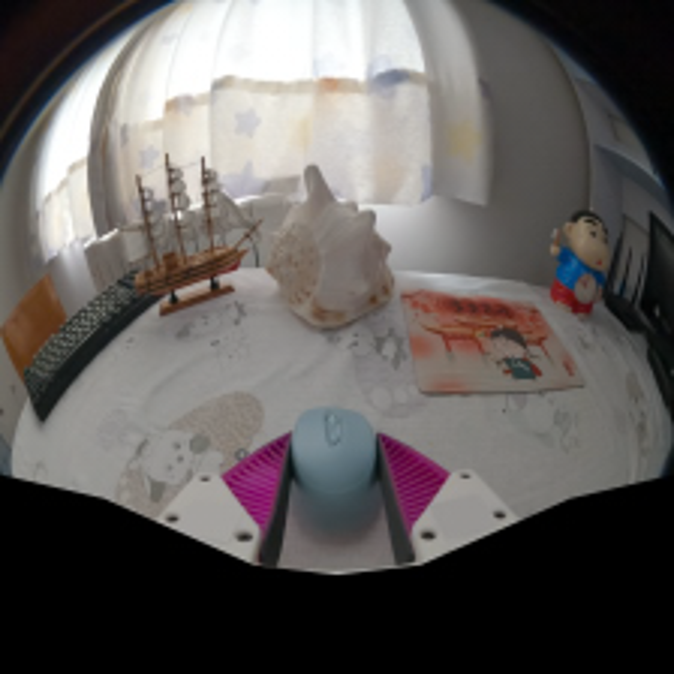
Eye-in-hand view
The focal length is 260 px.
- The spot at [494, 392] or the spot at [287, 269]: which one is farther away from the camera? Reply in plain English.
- Of the spot at [494, 392] and the spot at [287, 269], the more remote from the camera is the spot at [287, 269].
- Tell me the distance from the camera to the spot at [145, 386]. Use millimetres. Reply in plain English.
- As far as I can tell, the spot at [145, 386] is 231 millimeters from the camera.
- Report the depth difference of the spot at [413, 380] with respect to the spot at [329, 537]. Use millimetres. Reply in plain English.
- The front-to-back separation from the spot at [329, 537] back to the spot at [413, 380] is 114 millimeters.
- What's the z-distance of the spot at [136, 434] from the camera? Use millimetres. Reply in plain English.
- In camera coordinates, the spot at [136, 434] has a depth of 182 millimeters.
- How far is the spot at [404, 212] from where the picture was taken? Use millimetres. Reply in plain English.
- Relative to the camera, the spot at [404, 212] sits at a depth of 570 millimeters.
